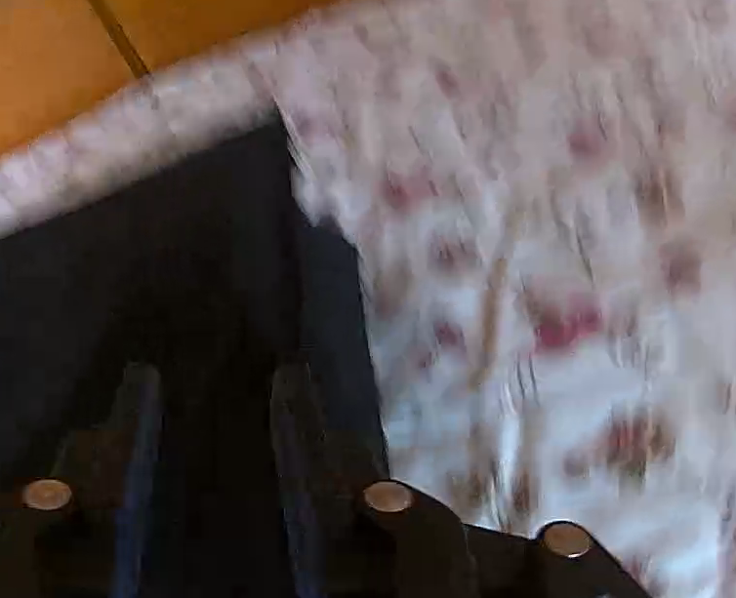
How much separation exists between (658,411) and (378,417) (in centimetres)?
10.2

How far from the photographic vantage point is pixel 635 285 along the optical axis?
0.224 m

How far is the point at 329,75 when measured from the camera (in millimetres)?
426

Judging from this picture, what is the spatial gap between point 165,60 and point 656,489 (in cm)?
56.6

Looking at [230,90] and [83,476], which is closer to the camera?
[83,476]

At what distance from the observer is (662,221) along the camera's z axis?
9.51 inches

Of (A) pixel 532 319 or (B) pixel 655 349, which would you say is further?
(A) pixel 532 319

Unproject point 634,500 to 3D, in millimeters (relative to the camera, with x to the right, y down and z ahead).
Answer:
(87, 64, 170)

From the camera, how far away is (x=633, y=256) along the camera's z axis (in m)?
0.234

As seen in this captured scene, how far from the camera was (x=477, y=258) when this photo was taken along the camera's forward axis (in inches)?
10.31

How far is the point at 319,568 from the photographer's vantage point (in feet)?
0.247

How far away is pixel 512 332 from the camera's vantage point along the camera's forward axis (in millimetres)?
229

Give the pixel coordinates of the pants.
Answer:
(42, 341)

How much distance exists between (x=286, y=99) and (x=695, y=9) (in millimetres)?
315

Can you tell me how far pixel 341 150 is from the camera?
1.158ft

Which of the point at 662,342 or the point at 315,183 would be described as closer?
the point at 662,342

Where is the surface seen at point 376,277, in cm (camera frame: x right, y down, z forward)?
(0.4, -1.0, 27.4)
